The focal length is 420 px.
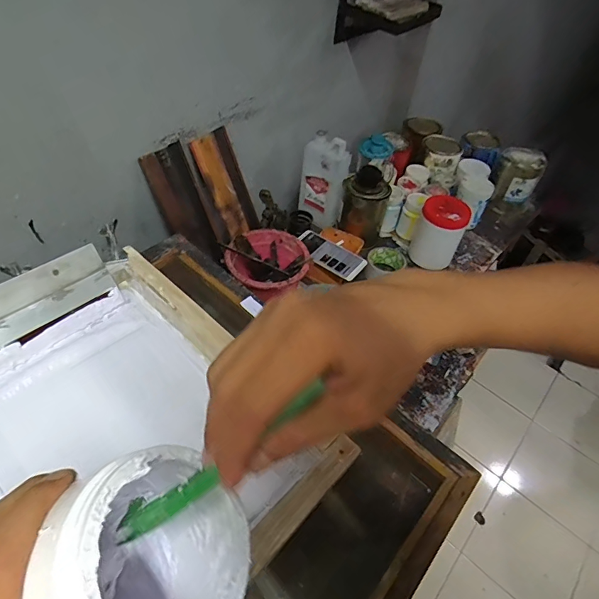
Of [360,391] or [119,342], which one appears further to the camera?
[119,342]

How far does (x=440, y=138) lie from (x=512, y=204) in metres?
0.277

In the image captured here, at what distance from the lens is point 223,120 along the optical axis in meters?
0.820

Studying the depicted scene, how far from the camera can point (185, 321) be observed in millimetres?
586

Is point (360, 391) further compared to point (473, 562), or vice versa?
point (473, 562)

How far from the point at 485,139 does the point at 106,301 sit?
1.080 meters

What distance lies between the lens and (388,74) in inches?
47.47

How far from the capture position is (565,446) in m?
1.560

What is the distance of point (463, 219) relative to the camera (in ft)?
2.942

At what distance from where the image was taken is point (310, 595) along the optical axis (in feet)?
2.048

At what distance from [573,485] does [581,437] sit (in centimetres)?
17.5

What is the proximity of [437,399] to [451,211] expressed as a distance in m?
0.421

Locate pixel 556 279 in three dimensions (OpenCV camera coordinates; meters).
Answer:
(0.163, -0.012, 0.268)

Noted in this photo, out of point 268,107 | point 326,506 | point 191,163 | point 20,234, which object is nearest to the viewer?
point 326,506

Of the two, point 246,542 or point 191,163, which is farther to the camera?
point 191,163

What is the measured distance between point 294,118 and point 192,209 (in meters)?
0.360

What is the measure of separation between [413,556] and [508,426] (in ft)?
4.596

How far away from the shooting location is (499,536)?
4.429ft

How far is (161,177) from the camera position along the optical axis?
0.748 metres

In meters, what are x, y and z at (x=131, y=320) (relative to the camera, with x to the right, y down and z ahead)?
(-0.246, 0.031, 0.617)

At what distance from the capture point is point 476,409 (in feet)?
5.522

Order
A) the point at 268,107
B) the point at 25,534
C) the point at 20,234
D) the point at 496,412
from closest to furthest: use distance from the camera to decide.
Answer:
the point at 25,534
the point at 20,234
the point at 268,107
the point at 496,412

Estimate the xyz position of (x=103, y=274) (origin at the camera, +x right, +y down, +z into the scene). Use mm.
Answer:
(-282, -36, 608)
